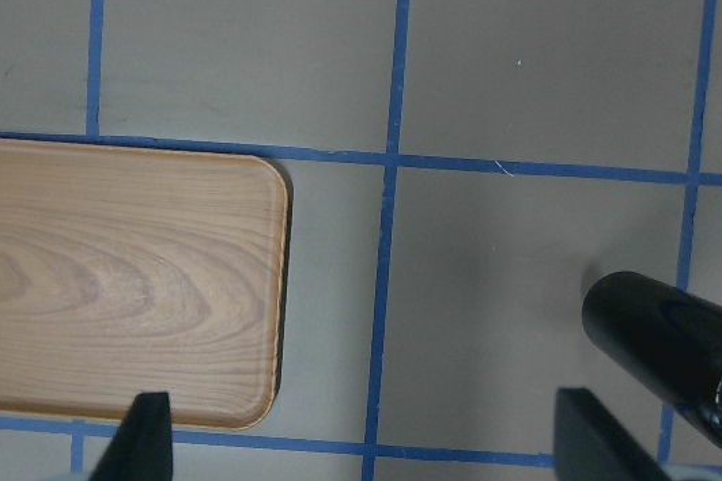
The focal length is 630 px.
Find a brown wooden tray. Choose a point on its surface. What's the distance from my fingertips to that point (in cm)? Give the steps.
Where the fingertips would meet: at (358, 406), depth ≈ 16.0 cm
Brown wooden tray: at (78, 276), depth ≈ 51.7 cm
Ahead = object depth - fingertip depth = 51.7 - 16.0 = 35.7 cm
Right of the fingertips ≈ -20.2 cm
Down from the fingertips ≈ 2.1 cm
Straight-line distance = sqrt(ahead^2 + right^2 + down^2) = sqrt(35.7^2 + (-20.2)^2 + 2.1^2) = 41.1 cm
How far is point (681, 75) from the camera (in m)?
0.50
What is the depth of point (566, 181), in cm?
51.0
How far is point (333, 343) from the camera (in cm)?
51.9
